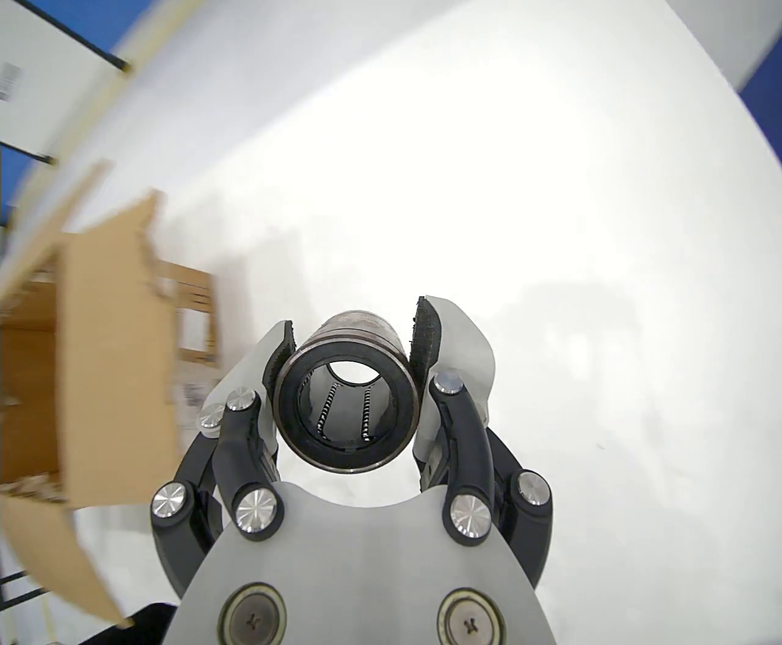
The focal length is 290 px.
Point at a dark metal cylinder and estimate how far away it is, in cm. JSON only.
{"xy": [338, 424], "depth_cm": 10.6}
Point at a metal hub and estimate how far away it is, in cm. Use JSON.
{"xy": [169, 500], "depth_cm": 6.2}
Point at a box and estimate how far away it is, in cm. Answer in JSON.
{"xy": [96, 372], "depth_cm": 20.2}
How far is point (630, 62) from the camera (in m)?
0.210
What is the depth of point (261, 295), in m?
0.346
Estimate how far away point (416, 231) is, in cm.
27.6
